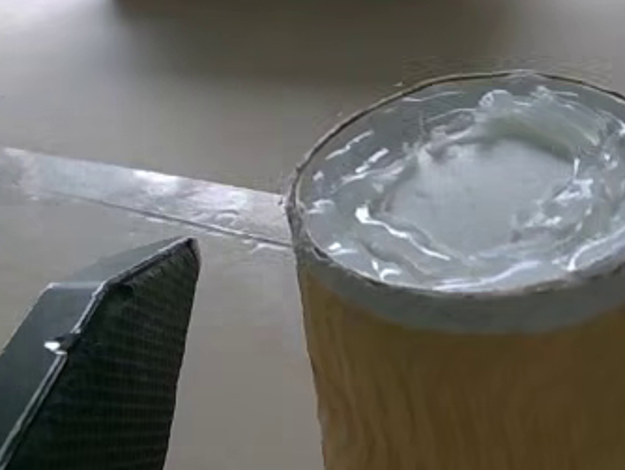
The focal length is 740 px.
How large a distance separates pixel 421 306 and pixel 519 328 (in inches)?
0.43

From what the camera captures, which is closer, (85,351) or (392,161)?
(85,351)

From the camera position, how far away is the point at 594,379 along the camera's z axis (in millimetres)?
85

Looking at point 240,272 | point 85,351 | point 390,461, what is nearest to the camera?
point 85,351

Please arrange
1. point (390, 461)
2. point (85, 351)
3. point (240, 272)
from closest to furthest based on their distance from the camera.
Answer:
point (85, 351) → point (390, 461) → point (240, 272)

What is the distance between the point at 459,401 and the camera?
0.287 ft

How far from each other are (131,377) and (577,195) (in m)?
0.056

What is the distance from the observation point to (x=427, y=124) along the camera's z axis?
0.331ft

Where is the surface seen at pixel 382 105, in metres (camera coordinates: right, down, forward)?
(0.010, -0.019, 0.105)

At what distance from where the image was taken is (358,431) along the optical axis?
0.329ft

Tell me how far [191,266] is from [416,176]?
32 mm

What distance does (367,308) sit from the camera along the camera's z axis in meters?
0.087

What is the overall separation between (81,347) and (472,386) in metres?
0.043

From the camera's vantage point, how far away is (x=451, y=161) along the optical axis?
0.099 metres

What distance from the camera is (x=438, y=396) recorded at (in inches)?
3.47

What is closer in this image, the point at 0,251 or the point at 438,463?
the point at 438,463

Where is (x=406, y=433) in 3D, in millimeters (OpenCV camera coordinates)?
(12, 25, 93)

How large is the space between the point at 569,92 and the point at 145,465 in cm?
6.8

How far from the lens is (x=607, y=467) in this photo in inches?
3.59

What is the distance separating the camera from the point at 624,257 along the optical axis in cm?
7.9

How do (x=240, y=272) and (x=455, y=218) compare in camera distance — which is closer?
(x=455, y=218)

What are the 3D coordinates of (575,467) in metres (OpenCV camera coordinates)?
(0.032, 0.028, 0.090)

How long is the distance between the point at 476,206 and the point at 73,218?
183 mm
